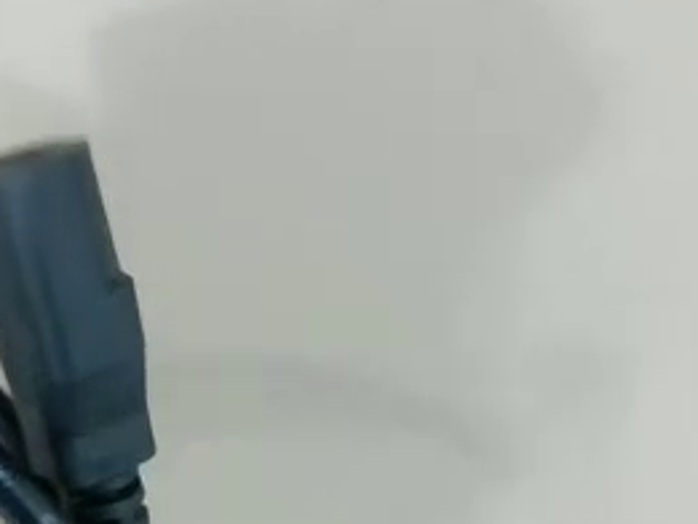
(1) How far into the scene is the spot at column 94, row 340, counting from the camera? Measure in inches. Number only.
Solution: 4.6
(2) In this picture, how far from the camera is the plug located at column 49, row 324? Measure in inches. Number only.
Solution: 4.4
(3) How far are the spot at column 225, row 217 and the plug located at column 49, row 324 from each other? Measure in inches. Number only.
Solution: 5.3
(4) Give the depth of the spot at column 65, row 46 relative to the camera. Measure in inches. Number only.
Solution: 9.1
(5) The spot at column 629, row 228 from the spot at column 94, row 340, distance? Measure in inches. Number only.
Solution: 7.0
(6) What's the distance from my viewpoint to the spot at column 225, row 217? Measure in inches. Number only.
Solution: 9.6
